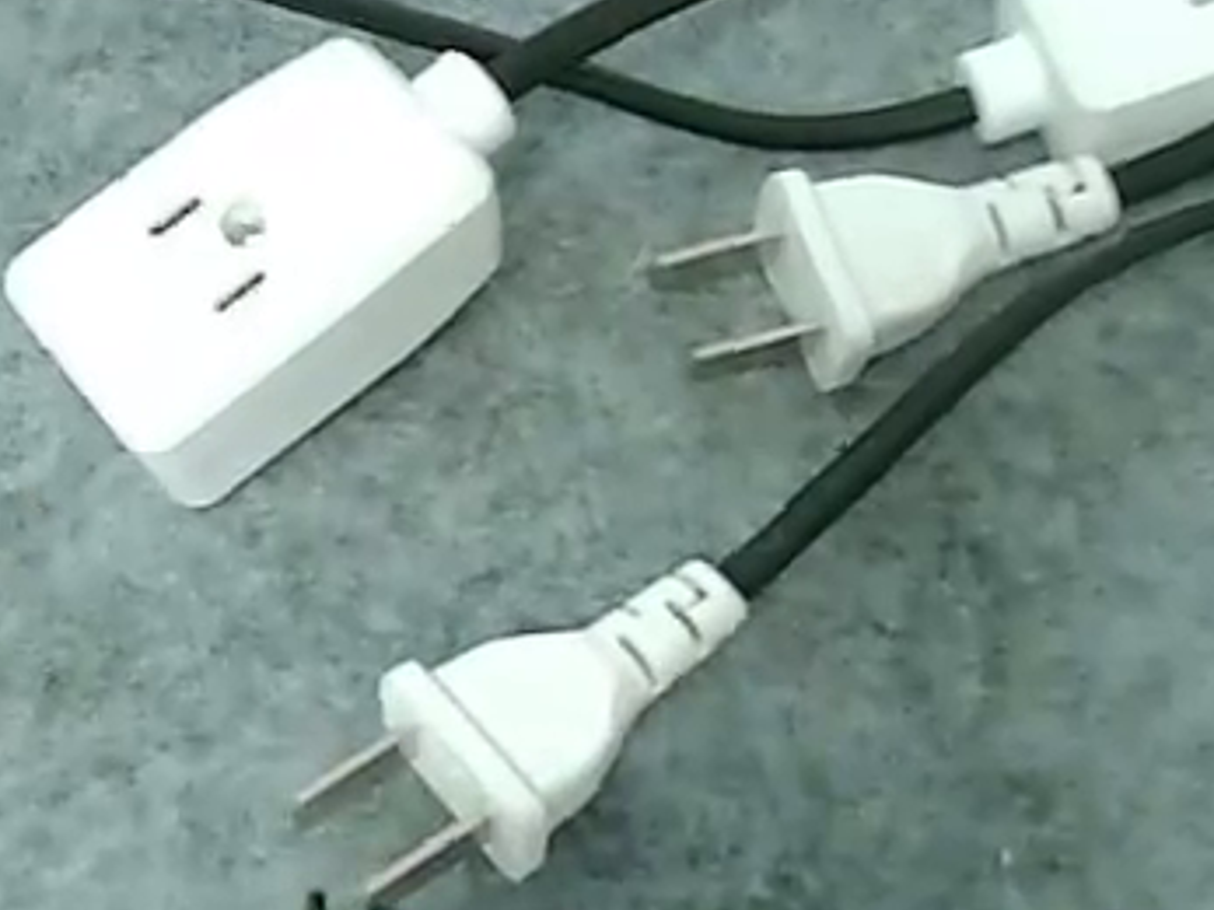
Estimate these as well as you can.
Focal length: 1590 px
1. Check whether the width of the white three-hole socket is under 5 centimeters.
yes
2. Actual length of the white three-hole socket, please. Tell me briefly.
Taking its longest dimension, the white three-hole socket measures about 5.0 centimeters.
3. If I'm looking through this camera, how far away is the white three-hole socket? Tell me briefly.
The z-distance from the camera to the white three-hole socket is 15.0 centimeters.
